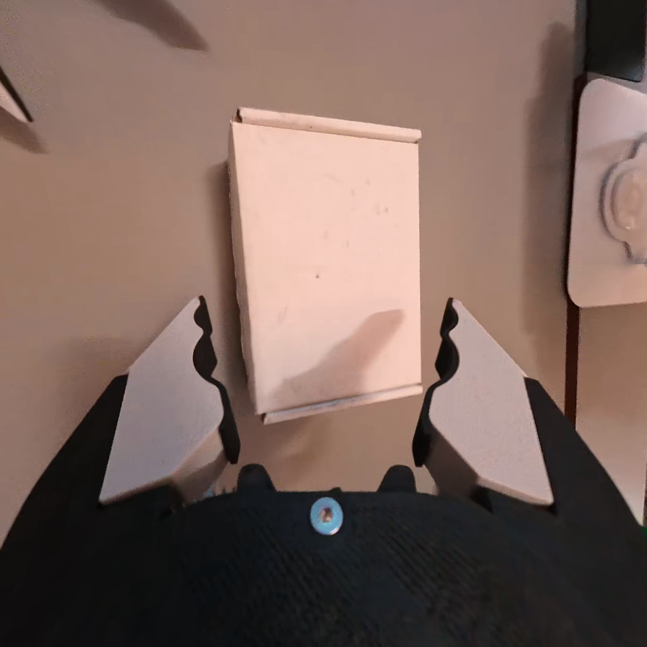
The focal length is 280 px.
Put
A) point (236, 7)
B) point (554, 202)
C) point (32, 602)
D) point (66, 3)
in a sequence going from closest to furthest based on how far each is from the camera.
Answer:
point (32, 602) → point (66, 3) → point (236, 7) → point (554, 202)

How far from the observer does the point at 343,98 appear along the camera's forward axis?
19.9 centimetres

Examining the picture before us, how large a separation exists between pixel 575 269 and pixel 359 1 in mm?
310

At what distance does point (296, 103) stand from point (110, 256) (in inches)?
6.05

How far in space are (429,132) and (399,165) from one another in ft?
0.324

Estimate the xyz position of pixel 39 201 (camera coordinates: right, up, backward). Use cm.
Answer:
(-15.2, 6.6, -15.3)

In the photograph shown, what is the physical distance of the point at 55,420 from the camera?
16.8 centimetres

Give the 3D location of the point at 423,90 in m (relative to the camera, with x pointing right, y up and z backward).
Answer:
(0.079, 0.184, -0.219)

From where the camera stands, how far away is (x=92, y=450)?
6.4 centimetres

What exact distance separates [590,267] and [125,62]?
43.5 cm

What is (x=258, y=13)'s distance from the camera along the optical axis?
0.574ft

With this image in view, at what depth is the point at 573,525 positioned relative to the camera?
0.053m

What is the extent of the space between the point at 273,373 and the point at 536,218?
29.5 centimetres

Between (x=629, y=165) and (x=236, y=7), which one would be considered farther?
(x=629, y=165)

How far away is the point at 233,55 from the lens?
0.569ft

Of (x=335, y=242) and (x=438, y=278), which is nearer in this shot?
(x=335, y=242)

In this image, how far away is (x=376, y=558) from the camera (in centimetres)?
4.5

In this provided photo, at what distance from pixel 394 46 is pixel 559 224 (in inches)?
9.02

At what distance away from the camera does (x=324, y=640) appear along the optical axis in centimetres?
3.9

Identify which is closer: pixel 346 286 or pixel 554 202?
pixel 346 286

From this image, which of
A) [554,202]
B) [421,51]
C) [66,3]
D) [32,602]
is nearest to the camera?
[32,602]

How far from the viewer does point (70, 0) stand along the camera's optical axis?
0.146 m

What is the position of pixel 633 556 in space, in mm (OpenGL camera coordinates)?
(53, -39, -49)
